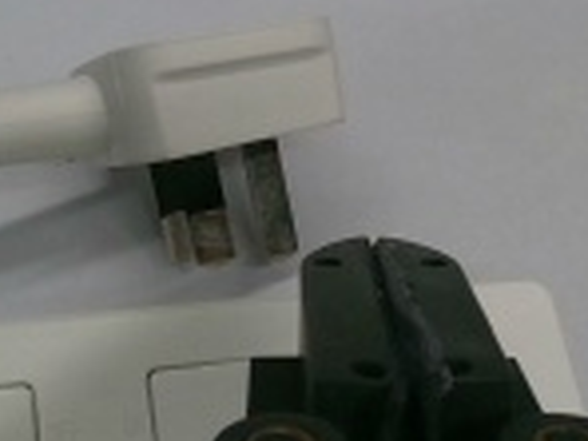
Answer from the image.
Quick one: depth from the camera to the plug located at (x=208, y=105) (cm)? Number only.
12.3
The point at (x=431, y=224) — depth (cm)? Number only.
16.2
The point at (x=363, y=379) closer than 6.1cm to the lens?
no
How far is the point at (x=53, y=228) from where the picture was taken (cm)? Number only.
14.6
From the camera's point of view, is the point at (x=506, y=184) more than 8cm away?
yes
